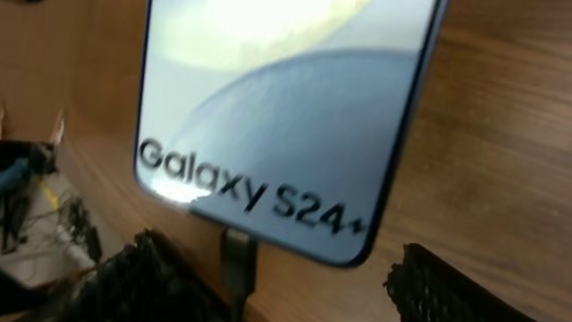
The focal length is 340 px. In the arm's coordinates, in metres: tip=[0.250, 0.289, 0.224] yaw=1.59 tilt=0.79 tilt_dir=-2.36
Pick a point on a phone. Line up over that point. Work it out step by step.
Phone: pixel (291, 28)
Spot straight below the gripper: (446, 202)
Gap right in the picture ≈ 0.013 m, ignoring height (the point only appears left of the landing spot because of the viewpoint)
Gap up in the picture ≈ 0.058 m
Picture right, in the arm's axes = (cos(yaw), sin(yaw)) = (cos(1.59), sin(1.59)) = (-0.019, 1.000)
Picture up, in the arm's axes = (-sin(yaw), cos(yaw)) = (-1.000, -0.019)
Move = gap right * picture right + gap up * picture up = 0.013 * (-0.019, 1.000) + 0.058 * (-1.000, -0.019) = (-0.058, 0.012) m
Target = tip + move = (0.250, 0.289) + (-0.058, 0.012) = (0.192, 0.301) m
Length of the move = sqrt((-0.058)^2 + 0.012^2) = 0.059 m
Lined up to begin with (within 0.02 m)? 0.059 >= 0.02, so no
